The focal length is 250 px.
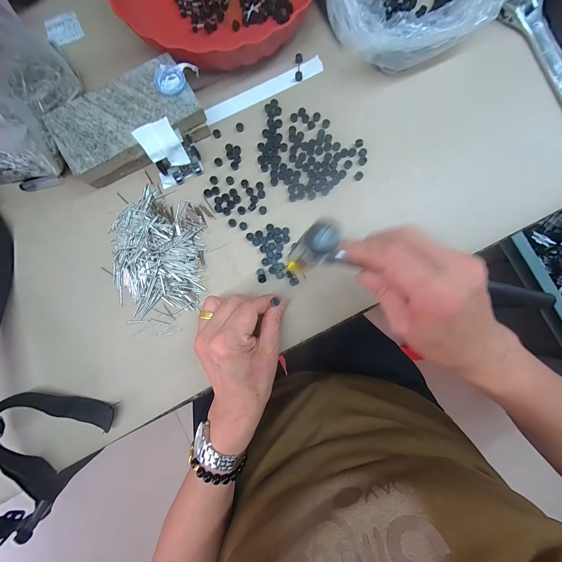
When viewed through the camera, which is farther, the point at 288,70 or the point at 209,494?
the point at 288,70

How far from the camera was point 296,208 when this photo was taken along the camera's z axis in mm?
287

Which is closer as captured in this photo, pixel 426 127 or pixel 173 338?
pixel 173 338

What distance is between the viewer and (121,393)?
26.1 cm

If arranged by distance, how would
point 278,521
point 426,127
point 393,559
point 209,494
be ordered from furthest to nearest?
point 426,127 → point 209,494 → point 278,521 → point 393,559

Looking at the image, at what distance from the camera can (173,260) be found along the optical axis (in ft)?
0.896

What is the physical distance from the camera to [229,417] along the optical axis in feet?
0.735

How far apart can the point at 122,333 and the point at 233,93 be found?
308mm

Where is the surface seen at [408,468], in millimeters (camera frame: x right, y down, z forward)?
(104, 153, 201)

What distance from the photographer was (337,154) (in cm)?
28.9

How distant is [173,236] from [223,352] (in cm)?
15.0

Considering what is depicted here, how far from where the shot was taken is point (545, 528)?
151 mm

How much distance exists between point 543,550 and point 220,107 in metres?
0.452

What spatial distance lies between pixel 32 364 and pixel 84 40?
400mm

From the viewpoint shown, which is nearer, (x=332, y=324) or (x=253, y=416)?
(x=253, y=416)

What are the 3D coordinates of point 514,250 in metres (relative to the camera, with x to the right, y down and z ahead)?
(0.341, -0.044, 0.359)

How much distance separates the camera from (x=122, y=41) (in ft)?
1.076

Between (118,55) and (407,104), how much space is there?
384mm

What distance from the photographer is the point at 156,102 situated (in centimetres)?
25.8

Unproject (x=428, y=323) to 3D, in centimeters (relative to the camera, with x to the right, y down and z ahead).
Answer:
(10.1, 2.9, 16.8)

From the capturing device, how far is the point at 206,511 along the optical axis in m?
0.225

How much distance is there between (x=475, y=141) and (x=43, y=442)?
58.9 cm

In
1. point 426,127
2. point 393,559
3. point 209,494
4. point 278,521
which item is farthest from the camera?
point 426,127
